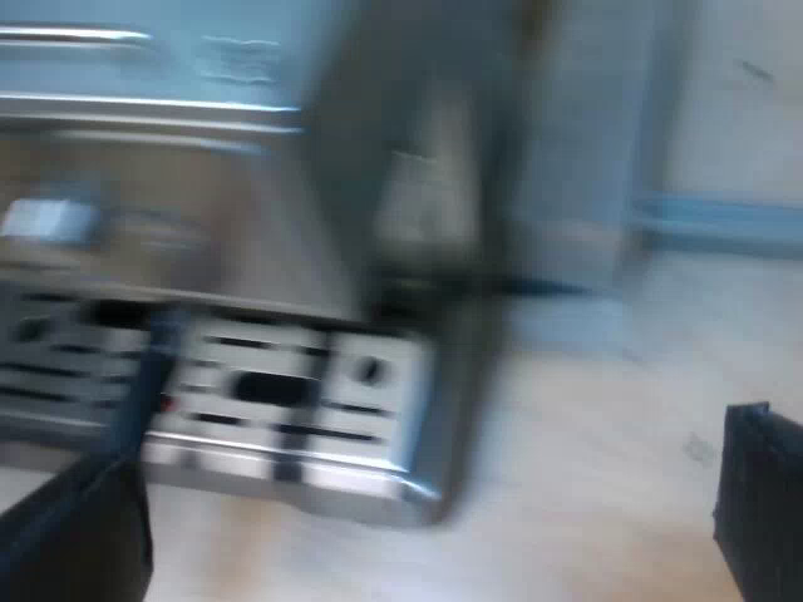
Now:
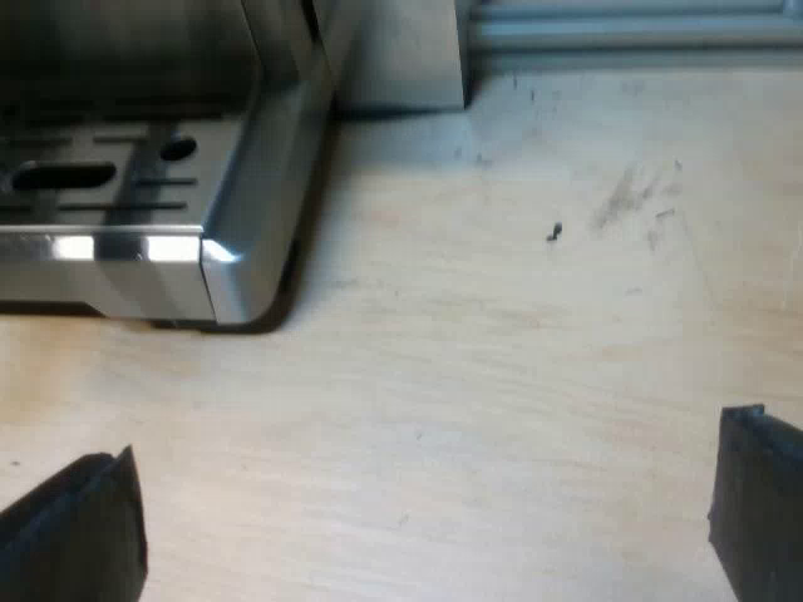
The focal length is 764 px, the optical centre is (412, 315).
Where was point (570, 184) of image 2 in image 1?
[718, 397]
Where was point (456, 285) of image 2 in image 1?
[609, 501]
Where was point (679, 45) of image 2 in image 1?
out of view
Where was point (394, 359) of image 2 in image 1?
[555, 577]
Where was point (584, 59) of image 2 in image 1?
[736, 246]
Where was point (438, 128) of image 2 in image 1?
[590, 310]
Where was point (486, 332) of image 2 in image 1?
[638, 559]
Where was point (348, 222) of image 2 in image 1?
[506, 413]
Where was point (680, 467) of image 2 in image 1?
out of view
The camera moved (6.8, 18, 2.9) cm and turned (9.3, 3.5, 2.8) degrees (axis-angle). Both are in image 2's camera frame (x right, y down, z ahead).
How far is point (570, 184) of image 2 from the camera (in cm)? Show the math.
In image 1: (718, 397)
Lens distortion: small
Without the rotation = (718, 397) rotated by (-9.3, -3.5, -2.8) degrees = (680, 508)
Parallax in y = 508 - 184 = 324 px
Pixels from centre = 508 - 315 = 193 px
Depth = (focal length * move down - pixels from centre * move ahead) / parallax = (764 * 18 - 193 * 2.9) / 324 = (13752 - 559.7) / 324 = 13192.3 / 324 = 40.7 cm
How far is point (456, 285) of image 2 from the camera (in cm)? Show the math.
In image 1: (609, 501)
Lens distortion: small
Without the rotation = (609, 501) rotated by (-9.3, -3.5, -2.8) degrees = (581, 626)
Parallax in y = 626 - 285 = 341 px
Pixels from centre = 626 - 315 = 311 px
Depth = (focal length * move down - pixels from centre * move ahead) / parallax = (764 * 18 - 311 * 2.9) / 341 = (13752 - 901.9) / 341 = 12850.1 / 341 = 37.7 cm
